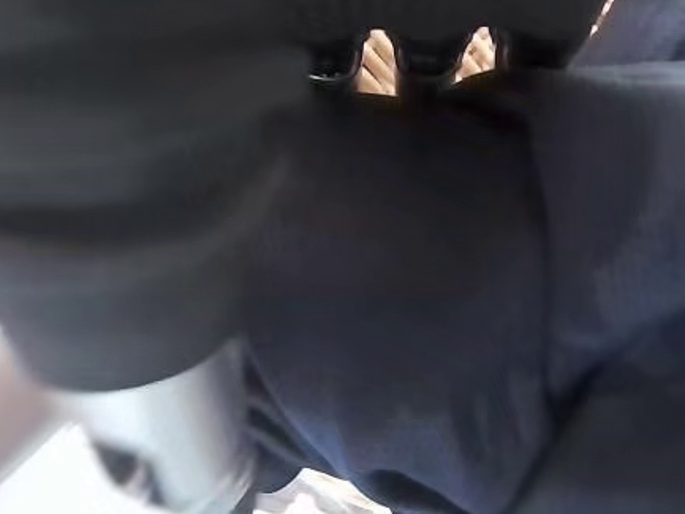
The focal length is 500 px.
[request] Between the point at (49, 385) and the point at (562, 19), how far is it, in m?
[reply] approx 0.10 m
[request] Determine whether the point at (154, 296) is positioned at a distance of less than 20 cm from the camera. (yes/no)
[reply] Yes.
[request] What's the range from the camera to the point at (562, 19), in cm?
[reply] 8 cm, roughly.
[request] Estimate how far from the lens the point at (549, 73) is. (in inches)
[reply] Approximately 3 in.
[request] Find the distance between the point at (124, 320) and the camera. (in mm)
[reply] Roughly 69 mm from the viewpoint.
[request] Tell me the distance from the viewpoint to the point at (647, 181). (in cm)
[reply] I'd estimate 8 cm.
